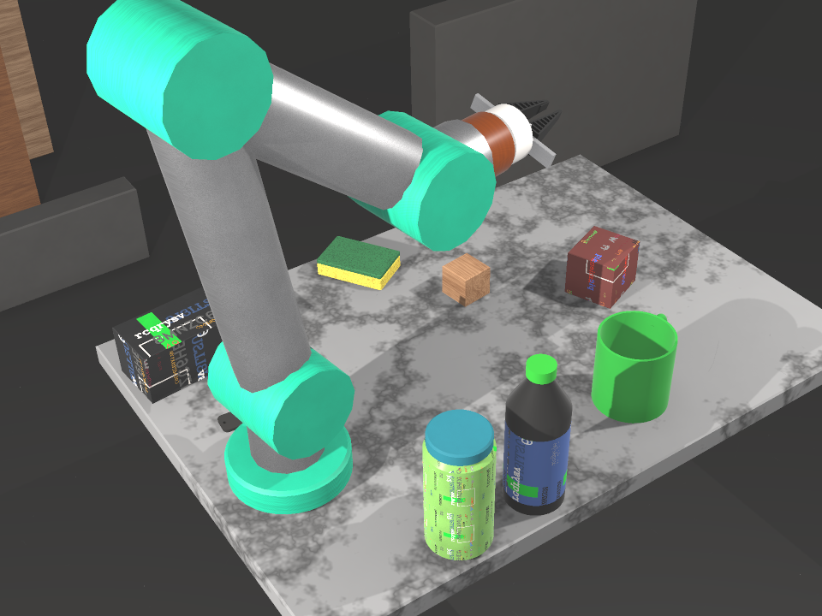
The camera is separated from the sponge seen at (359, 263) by 1.54 m.
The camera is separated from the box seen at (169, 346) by 1.35 m.
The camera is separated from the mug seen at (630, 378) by 1.29 m.
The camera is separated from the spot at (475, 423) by 1.12 m.
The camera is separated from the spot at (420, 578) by 1.16 m.
